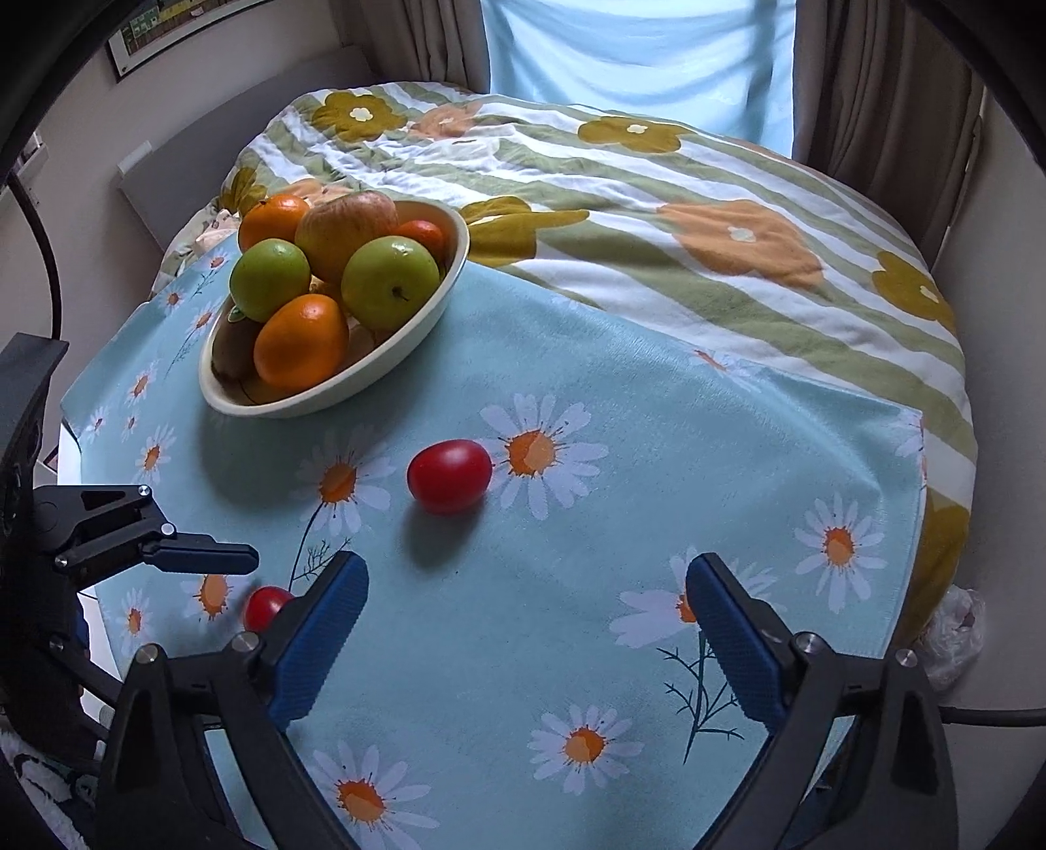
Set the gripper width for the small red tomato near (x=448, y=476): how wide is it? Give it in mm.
35 millimeters

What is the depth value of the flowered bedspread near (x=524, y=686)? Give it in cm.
13.4 centimeters

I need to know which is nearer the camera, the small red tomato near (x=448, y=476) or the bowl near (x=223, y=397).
the small red tomato

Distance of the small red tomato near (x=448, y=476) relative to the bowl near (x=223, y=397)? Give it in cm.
16.0 centimeters

